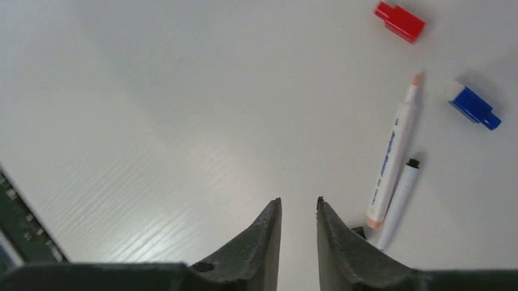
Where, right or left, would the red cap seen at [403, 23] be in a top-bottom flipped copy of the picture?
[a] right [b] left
[a]
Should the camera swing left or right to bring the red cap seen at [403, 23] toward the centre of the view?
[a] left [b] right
[b]
